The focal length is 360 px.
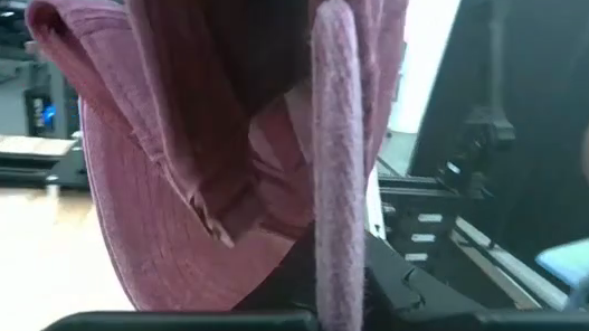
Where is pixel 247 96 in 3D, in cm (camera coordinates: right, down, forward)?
(-1.6, -2.4, 12.7)

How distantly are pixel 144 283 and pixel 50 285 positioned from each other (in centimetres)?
24.4

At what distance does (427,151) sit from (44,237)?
301.6 cm

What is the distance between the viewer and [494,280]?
1996mm

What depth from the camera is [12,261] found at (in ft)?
1.156

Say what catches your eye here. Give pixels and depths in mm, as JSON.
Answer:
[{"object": "cloth", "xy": [246, 163], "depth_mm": 134}]

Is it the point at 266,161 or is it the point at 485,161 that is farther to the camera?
the point at 485,161

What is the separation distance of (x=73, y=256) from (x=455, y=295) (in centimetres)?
40.6

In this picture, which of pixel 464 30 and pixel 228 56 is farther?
pixel 464 30

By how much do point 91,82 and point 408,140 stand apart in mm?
3680

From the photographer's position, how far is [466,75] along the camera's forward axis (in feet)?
8.442

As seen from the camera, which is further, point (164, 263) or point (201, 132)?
point (164, 263)

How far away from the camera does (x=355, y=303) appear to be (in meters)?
0.061

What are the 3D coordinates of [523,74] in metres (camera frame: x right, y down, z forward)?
(1.356, -0.539, 2.104)

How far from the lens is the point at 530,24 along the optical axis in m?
2.058

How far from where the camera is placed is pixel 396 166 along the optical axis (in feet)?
10.963

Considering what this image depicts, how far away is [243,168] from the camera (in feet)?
0.440

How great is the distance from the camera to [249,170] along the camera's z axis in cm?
13.5
